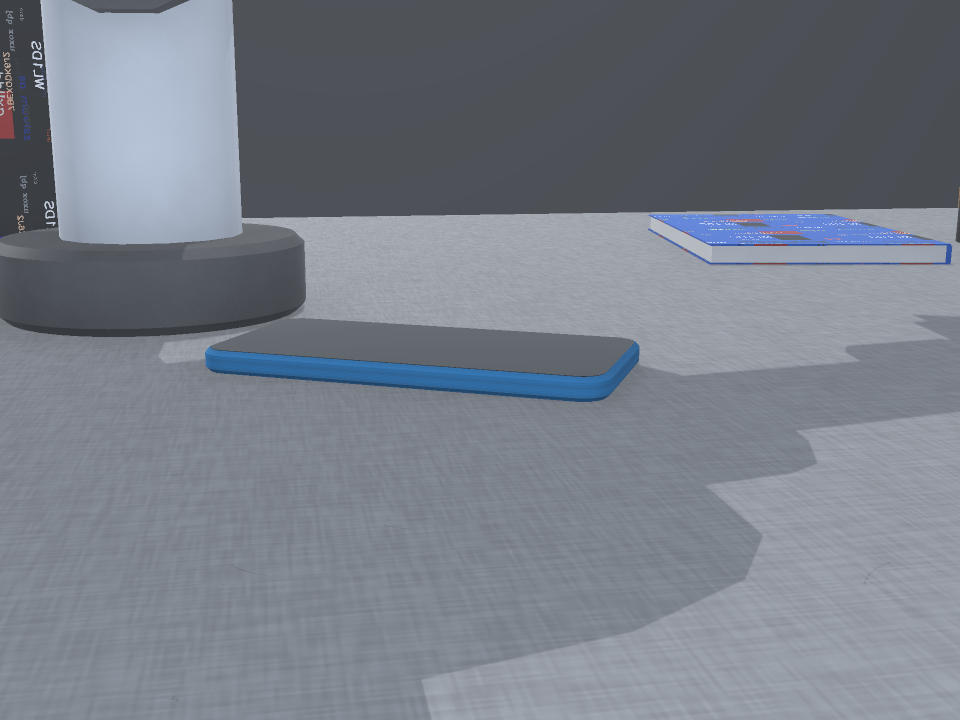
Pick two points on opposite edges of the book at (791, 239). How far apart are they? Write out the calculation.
Physical size ~ 18.3 cm
Edges: (665, 239), (932, 239)
Size in pixels = 932 - 665 = 267 px
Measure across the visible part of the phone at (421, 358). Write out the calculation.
Physical size ~ 14.6 cm
Edges: (212, 346), (629, 371)
Size in pixels = sqrt((629 - 212)**2 + (371 - 346)**2) = 418 px
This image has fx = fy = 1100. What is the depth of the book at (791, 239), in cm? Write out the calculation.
Depth = focal length * physical size / size in pixels = 1100 * 18.3 / 267 = 75.4 cm
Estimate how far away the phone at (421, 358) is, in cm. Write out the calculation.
Depth = focal length * physical size / size in pixels = 1100 * 14.6 / 418 = 38.4 cm
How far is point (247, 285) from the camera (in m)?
0.464
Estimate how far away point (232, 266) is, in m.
0.457
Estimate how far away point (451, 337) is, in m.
0.406
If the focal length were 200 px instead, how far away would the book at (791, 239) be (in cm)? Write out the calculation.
Depth = focal length * physical size / size in pixels = 200 * 18.3 / 267 = 13.7 cm
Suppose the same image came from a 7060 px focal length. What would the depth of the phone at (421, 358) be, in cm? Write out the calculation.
Depth = focal length * physical size / size in pixels = 7060 * 14.6 / 418 = 246.6 cm
